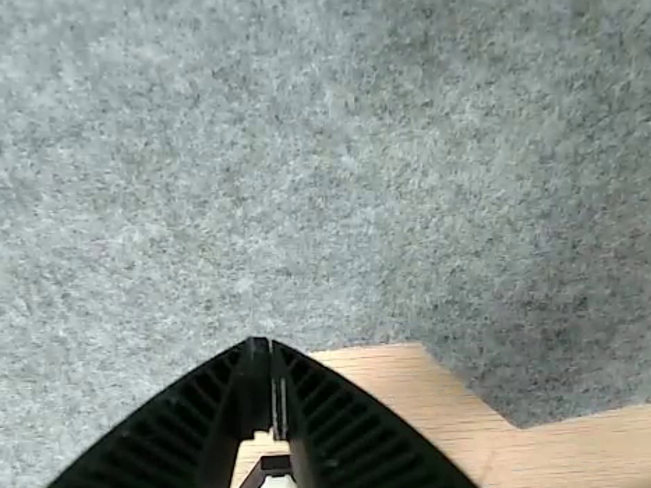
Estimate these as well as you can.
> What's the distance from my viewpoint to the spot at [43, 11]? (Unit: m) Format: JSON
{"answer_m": 0.21}
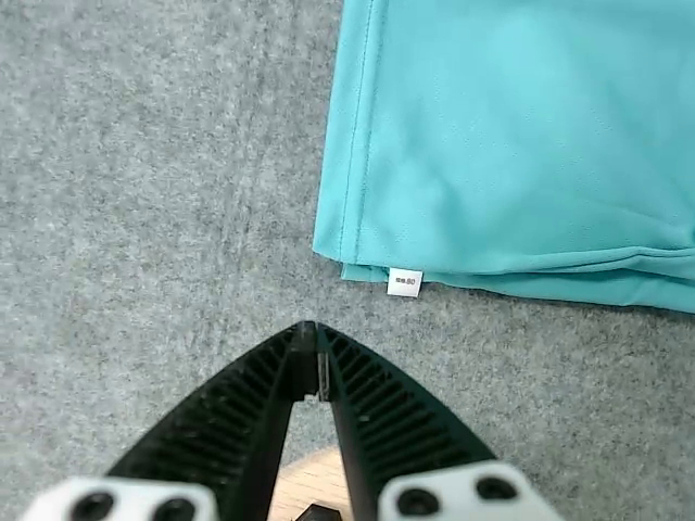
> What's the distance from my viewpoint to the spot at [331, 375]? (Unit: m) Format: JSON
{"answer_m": 0.11}
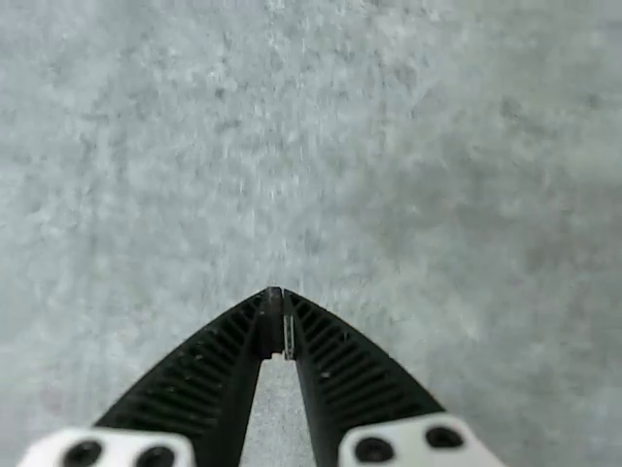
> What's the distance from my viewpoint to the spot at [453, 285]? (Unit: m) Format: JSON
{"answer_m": 0.18}
